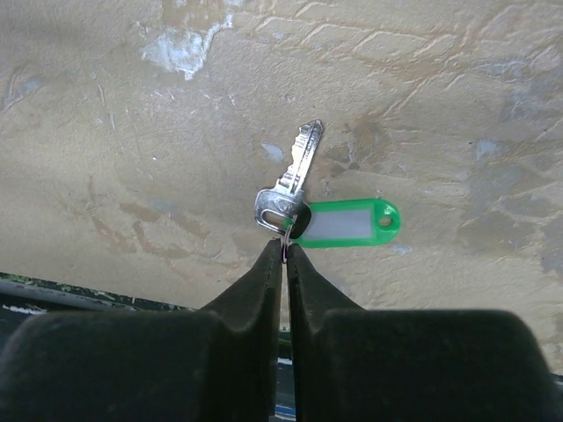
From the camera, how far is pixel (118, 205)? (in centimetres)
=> Roughly 16.2 centimetres
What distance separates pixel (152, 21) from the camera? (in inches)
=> Roughly 4.4 inches
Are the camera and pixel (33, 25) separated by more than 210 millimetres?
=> Nope
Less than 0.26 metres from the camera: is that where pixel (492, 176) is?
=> Yep
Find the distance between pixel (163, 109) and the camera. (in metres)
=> Roughly 0.130 metres
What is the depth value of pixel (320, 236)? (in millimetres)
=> Roughly 153 millimetres
